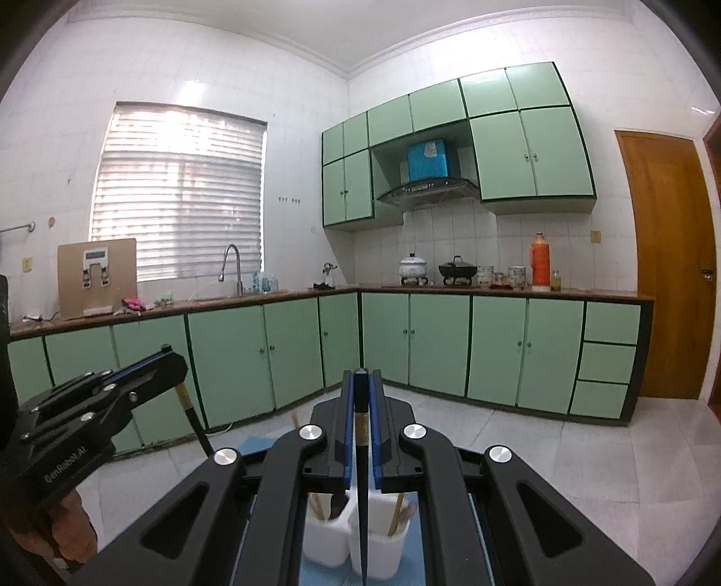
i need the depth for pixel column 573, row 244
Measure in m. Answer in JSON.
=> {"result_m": 1.55}
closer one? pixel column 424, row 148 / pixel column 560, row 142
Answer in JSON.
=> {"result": "pixel column 560, row 142"}
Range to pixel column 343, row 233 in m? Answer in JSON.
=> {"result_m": 2.85}
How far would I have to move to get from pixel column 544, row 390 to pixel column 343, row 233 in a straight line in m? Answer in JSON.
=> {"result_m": 2.36}
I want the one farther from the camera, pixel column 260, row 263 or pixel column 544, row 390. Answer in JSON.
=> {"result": "pixel column 260, row 263"}
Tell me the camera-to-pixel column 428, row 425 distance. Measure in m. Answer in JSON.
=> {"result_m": 1.53}
